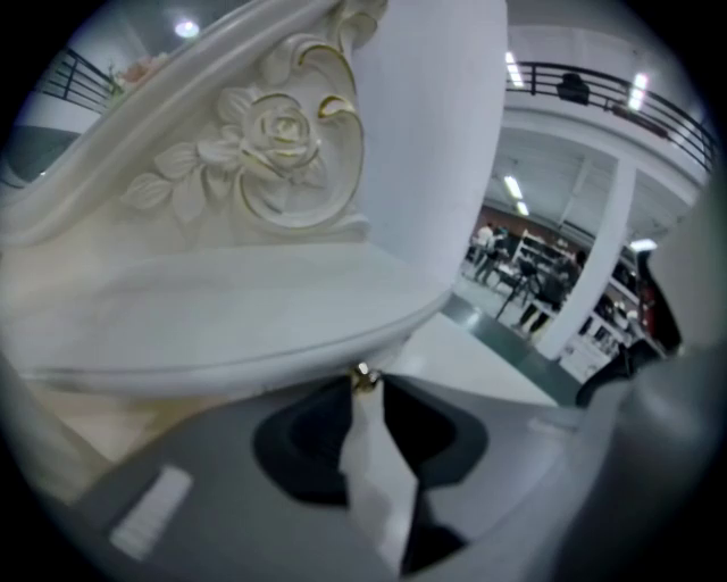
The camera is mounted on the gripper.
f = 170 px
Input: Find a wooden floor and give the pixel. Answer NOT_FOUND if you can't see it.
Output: NOT_FOUND
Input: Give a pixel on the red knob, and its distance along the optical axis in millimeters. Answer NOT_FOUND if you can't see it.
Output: NOT_FOUND
